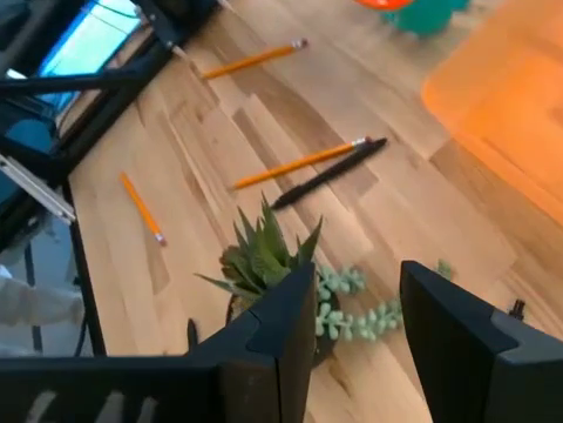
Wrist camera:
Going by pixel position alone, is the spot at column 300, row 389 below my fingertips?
yes
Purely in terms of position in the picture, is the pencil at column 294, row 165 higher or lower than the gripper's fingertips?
higher
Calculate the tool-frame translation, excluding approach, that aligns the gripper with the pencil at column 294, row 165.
0.046 m to the left, then 0.044 m down
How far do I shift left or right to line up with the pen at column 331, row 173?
0.006 m to the left
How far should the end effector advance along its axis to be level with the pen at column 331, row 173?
approximately 0.289 m
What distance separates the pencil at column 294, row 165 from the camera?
approximately 0.423 m
